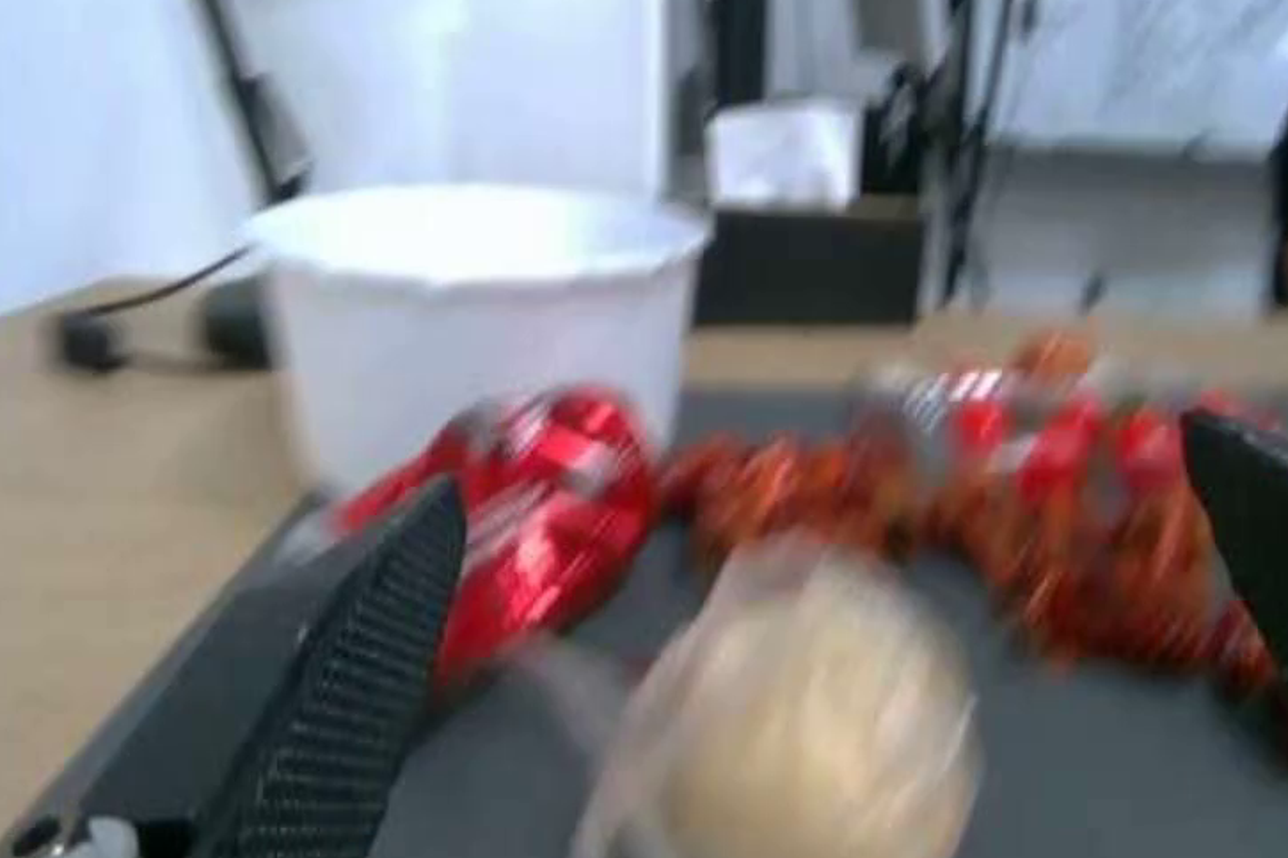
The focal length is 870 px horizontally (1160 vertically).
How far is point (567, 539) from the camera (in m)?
0.316
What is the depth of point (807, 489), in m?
0.365
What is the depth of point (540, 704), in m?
0.283
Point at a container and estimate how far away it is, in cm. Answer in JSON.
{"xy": [429, 301], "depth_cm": 37.0}
